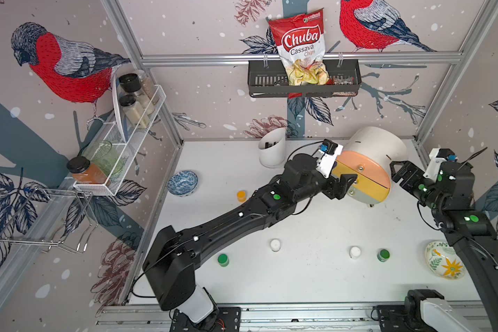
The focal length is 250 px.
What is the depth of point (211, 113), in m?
1.165
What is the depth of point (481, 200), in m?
0.887
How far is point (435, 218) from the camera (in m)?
0.558
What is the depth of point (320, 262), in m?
0.860
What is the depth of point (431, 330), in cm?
72.6
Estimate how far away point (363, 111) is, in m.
1.180
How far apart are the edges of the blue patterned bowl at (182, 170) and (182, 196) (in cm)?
10.4
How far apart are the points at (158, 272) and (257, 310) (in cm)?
44.1
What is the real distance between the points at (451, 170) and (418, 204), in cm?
14.5
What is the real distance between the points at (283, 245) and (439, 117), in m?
0.885
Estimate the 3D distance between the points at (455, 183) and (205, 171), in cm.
90.0
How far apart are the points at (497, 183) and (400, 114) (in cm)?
49.3
